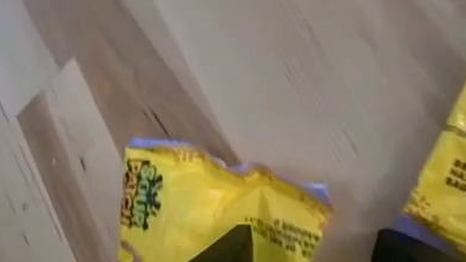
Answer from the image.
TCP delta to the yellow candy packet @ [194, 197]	3.5 centimetres to the left / 1.2 centimetres up / 0.1 centimetres forward
